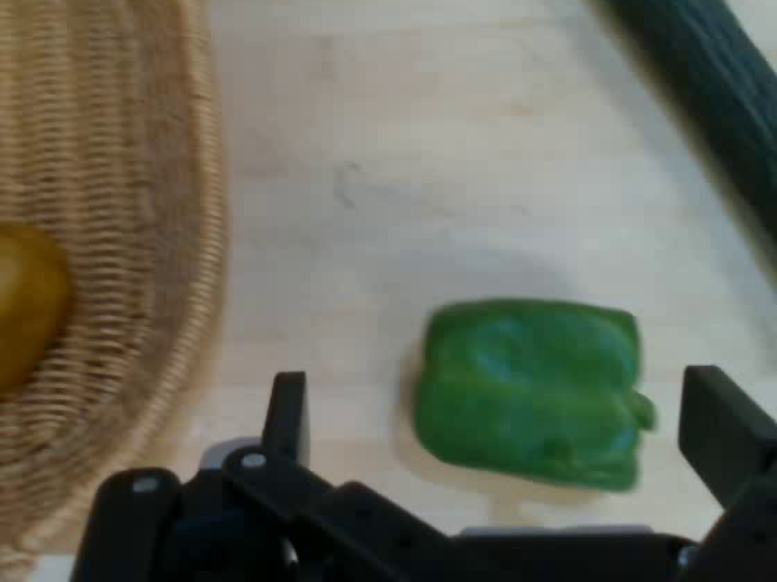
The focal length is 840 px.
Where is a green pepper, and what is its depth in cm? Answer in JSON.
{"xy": [533, 394], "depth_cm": 29.7}
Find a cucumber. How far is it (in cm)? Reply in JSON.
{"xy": [694, 43], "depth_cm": 35.1}
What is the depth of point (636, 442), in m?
0.29
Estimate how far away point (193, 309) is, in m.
0.29
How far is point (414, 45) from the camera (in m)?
0.39
